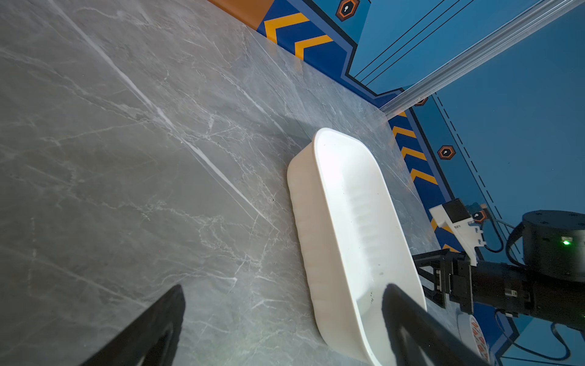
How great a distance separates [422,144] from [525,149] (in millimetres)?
241

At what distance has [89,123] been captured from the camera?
0.15m

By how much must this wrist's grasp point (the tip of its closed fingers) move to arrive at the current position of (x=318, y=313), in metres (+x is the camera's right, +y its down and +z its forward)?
(0.034, 0.080, 0.121)

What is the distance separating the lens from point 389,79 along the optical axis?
64.9 centimetres

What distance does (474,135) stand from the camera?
2.042 feet

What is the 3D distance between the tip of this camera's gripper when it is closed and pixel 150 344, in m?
0.05

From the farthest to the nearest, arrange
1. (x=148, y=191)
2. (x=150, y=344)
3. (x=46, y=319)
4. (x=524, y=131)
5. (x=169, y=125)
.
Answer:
1. (x=524, y=131)
2. (x=169, y=125)
3. (x=148, y=191)
4. (x=46, y=319)
5. (x=150, y=344)

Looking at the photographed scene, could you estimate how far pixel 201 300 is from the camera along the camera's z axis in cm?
16.1

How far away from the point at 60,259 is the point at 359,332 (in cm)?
21.6

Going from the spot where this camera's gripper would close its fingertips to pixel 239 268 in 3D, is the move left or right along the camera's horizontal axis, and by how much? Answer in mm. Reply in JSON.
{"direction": "left", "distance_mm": 44}

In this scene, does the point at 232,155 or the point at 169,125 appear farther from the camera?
the point at 232,155

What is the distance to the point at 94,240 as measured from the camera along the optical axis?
0.440 feet

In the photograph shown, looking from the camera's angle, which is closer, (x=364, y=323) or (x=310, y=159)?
(x=310, y=159)

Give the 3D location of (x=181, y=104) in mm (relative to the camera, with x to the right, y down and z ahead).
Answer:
(-109, -73, 212)

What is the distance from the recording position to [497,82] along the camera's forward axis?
0.59 metres

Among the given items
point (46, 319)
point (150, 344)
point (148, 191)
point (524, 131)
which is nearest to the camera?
point (150, 344)

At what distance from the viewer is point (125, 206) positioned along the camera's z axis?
15.1 cm

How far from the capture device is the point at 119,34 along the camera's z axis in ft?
0.64

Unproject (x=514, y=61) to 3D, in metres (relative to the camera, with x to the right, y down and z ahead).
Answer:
(0.635, -0.309, 0.571)

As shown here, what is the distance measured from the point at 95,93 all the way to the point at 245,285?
195mm

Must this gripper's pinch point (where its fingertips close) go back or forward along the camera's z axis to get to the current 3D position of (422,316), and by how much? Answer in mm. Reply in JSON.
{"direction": "back", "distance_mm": 21}

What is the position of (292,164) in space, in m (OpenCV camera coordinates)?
(0.007, -0.019, 0.261)

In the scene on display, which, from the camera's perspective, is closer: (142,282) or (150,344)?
(150,344)

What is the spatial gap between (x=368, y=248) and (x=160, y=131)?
0.32 m

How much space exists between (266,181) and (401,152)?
69.8cm

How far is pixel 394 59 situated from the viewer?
0.57 m

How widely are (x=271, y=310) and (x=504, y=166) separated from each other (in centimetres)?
75.2
